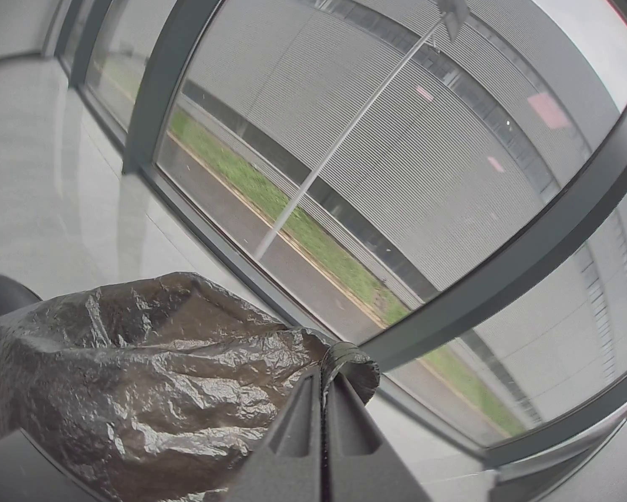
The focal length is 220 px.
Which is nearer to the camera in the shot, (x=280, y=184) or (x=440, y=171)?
(x=440, y=171)

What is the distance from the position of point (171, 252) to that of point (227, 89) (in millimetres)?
683

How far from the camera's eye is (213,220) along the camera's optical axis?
97.0 cm

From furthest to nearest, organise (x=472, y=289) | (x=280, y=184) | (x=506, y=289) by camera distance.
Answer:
(x=280, y=184) → (x=472, y=289) → (x=506, y=289)

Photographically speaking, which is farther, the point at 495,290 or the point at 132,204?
the point at 132,204

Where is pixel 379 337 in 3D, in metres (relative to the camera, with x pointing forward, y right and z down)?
(0.870, 0.283, 0.368)

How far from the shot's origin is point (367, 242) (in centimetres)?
74.3

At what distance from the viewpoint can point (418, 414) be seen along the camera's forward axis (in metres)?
0.891

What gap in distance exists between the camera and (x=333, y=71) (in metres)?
0.568

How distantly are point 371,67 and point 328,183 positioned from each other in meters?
0.393

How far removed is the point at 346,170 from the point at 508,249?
1.921ft

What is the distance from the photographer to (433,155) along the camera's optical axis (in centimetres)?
56.5

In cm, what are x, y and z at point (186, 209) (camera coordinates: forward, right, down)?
(93.0, -59.4, -19.8)

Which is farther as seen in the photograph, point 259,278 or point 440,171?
point 259,278

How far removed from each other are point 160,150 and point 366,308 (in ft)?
4.133

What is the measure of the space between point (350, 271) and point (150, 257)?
2.525ft

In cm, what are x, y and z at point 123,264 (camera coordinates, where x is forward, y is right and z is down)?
(63.7, -68.2, 4.3)

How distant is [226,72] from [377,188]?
0.736 m

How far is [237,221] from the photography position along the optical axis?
3.043ft

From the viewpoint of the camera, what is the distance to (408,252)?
70.3cm

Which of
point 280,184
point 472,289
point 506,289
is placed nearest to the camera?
point 506,289

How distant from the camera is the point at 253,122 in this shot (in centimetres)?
72.8

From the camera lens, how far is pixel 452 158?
0.544 meters
